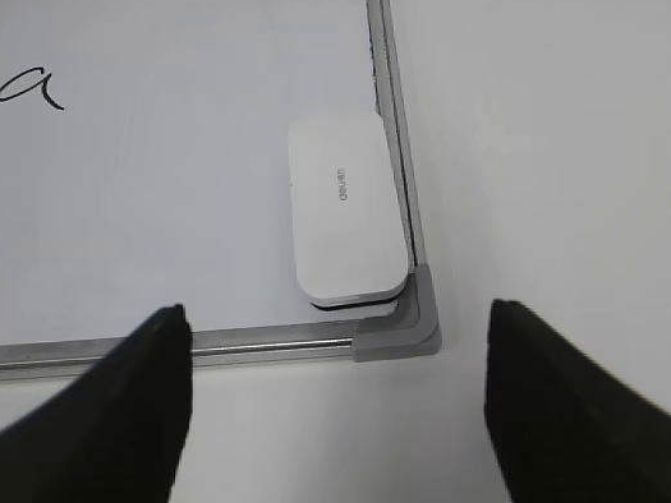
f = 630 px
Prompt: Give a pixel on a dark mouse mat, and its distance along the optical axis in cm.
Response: I can't answer that: there isn't a dark mouse mat in the photo.

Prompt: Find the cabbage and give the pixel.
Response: I can't find the cabbage in this picture.

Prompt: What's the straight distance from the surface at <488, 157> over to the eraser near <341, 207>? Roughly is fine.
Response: About 11 cm, straight-line.

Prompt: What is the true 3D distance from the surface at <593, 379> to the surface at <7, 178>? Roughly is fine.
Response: Best guess: 42 cm.

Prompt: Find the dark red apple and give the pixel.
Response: This image doesn't seem to have a dark red apple in it.

